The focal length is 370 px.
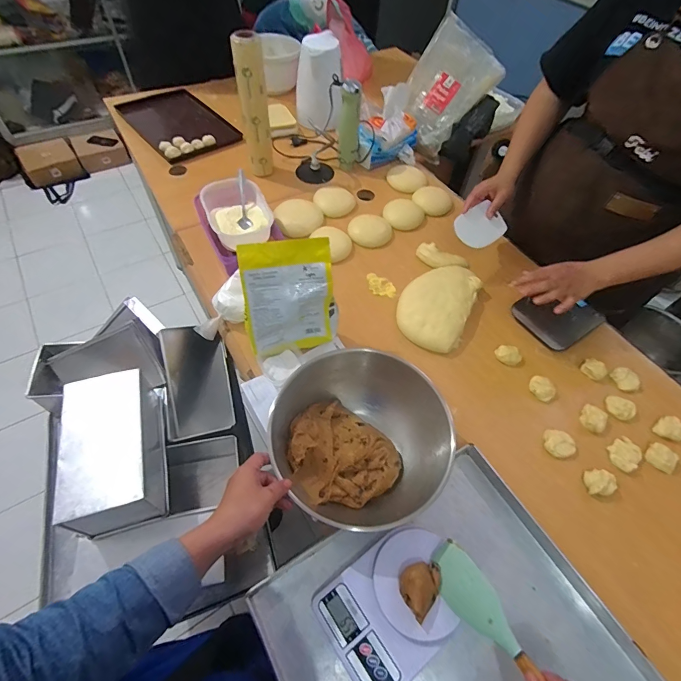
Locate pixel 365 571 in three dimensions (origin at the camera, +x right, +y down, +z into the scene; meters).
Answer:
(0.034, 0.317, 0.510)

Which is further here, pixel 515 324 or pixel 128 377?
pixel 515 324

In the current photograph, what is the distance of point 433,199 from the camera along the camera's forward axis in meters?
1.006

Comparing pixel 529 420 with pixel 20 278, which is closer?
pixel 529 420

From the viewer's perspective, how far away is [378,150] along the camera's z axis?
3.436ft

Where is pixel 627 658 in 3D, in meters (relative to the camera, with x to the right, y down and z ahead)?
(0.366, 0.406, 0.476)

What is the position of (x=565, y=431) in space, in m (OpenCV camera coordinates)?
(0.401, 0.161, 0.663)

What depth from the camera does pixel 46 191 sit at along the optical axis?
6.796 ft

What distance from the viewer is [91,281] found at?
5.729 feet

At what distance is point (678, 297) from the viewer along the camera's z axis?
5.010 feet

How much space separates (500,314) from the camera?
80.3 centimetres

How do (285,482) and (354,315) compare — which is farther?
(354,315)

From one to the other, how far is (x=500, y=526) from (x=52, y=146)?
282.4 centimetres

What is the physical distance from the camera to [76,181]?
211.7cm

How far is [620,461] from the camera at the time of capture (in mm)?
629

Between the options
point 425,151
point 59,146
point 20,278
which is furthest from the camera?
point 59,146

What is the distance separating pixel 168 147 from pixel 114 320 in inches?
21.96

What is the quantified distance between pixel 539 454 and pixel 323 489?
1.250 feet

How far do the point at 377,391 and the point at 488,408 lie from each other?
223 millimetres

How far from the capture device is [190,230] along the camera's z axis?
93.1cm

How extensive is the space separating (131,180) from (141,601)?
238.8 cm

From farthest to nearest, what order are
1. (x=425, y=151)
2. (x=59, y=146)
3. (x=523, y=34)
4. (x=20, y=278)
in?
(x=59, y=146) → (x=523, y=34) → (x=20, y=278) → (x=425, y=151)

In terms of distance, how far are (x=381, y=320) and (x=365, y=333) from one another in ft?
0.157
